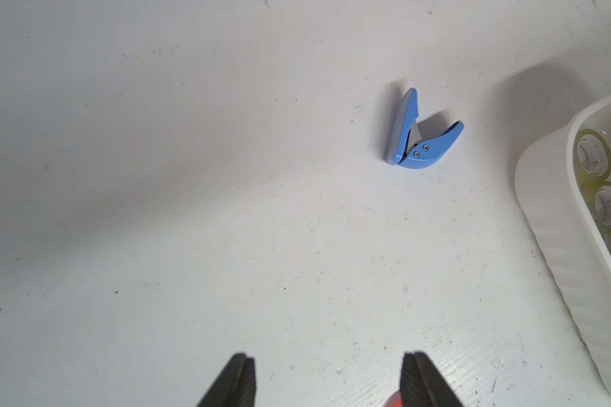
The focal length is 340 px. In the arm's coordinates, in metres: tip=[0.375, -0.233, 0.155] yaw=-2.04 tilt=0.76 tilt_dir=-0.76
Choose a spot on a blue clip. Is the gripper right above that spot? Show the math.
Blue clip: pixel (415, 152)
Going straight down, the gripper lands at: (276, 308)
Gap right in the picture ≈ 0.097 m
Gap up in the picture ≈ 0.103 m
Picture right, in the arm's axes = (cos(yaw), sin(yaw)) = (cos(-2.04), sin(-2.04)) = (-0.452, -0.892)
Picture up, in the arm's axes = (-sin(yaw), cos(yaw)) = (0.892, -0.452)
Move = gap right × picture right + gap up × picture up = 0.097 × (-0.452, -0.892) + 0.103 × (0.892, -0.452) = (0.048, -0.133) m
Goal = tip + move = (0.375, -0.233) + (0.048, -0.133) = (0.423, -0.366) m
Length of the move = √(0.048² + (-0.133)²) = 0.141 m
Lined up (within 0.02 m)? 0.141 ≥ 0.02, so no
